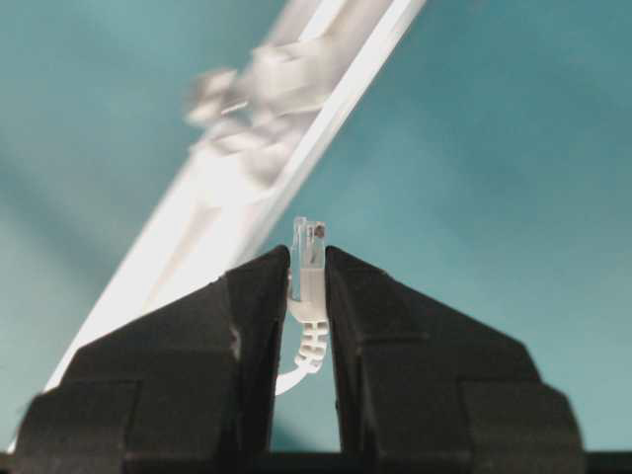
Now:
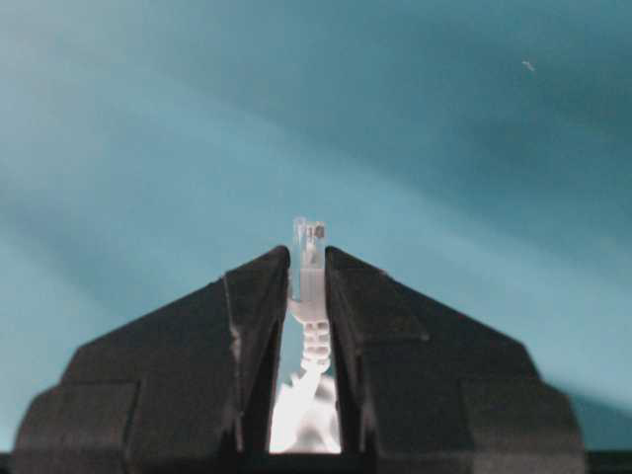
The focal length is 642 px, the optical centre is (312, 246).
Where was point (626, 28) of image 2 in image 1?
out of view
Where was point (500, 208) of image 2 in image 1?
out of view
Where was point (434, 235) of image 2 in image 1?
out of view
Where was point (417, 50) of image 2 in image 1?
out of view
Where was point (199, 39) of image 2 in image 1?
out of view
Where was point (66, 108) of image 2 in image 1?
out of view
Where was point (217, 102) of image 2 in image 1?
out of view
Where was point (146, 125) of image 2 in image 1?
out of view
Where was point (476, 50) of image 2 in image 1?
out of view
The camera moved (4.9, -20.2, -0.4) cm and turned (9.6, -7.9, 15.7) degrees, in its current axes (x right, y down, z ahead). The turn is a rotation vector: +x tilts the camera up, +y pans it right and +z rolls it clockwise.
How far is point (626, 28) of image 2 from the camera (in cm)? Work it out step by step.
In image 1: out of view, so can't triangulate
Estimated depth ≈ 22.2 cm
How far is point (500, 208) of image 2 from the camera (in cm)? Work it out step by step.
In image 1: out of view, so can't triangulate
Estimated depth ≈ 23.4 cm
